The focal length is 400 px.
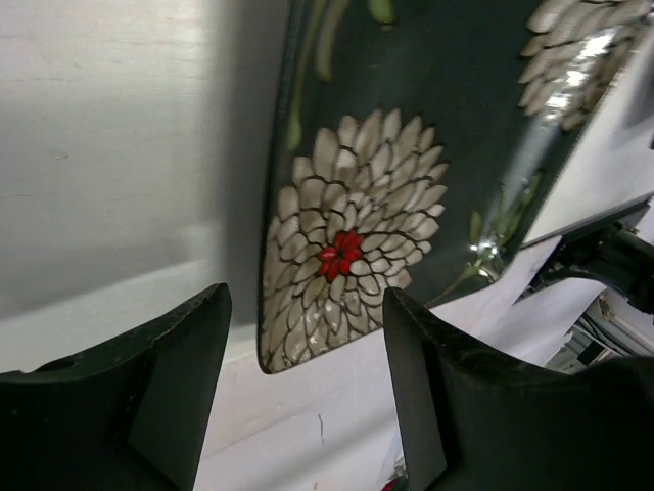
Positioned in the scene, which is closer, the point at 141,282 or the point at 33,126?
the point at 33,126

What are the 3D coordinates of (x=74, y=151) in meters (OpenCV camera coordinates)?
(-0.070, -0.028, 0.114)

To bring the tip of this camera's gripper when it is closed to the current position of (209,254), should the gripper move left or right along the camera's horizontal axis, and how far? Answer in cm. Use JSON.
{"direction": "left", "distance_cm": 4.0}

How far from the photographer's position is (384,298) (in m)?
0.140

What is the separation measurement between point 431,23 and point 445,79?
0.027 m

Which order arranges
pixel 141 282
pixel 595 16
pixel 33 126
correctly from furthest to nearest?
pixel 595 16 → pixel 141 282 → pixel 33 126

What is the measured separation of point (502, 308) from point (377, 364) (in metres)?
0.185

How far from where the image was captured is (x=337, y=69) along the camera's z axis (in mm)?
129

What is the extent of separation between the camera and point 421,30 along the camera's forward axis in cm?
14.1

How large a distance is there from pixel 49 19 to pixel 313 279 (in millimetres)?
136

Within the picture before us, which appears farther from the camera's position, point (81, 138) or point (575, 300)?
point (575, 300)

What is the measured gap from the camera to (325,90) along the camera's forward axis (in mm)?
131

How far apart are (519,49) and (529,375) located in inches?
6.44

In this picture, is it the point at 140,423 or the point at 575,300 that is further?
the point at 575,300

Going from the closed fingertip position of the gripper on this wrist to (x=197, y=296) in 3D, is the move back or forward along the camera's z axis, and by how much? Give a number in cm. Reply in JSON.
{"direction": "back", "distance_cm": 2.0}

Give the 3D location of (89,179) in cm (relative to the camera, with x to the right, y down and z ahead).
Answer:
(-7.0, -2.1, 12.1)

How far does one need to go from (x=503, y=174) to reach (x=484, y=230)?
3.9cm

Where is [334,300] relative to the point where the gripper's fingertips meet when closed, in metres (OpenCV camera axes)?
(0.013, 0.010, 0.062)

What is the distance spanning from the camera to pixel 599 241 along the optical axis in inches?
17.36

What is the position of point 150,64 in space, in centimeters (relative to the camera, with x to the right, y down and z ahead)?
(-4.7, -5.2, 11.1)

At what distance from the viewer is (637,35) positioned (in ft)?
0.620

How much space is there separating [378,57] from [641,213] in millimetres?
517

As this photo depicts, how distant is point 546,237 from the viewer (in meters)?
0.374

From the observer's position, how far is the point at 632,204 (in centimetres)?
46.8

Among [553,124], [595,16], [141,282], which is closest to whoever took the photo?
[141,282]

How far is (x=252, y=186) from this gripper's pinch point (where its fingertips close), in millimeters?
47

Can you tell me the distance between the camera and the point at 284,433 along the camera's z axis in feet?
1.075
